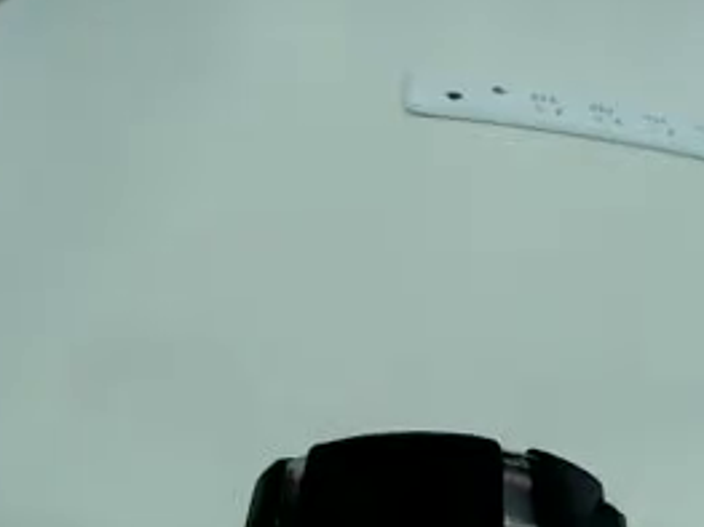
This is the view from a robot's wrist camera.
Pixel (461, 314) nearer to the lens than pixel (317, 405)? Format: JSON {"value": false}
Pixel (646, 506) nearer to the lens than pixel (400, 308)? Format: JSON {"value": true}
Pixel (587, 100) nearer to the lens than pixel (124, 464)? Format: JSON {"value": false}
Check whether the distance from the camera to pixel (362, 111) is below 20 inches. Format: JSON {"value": true}
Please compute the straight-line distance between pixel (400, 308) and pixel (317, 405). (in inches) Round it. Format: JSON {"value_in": 2}
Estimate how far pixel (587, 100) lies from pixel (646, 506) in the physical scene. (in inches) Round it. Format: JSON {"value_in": 11}
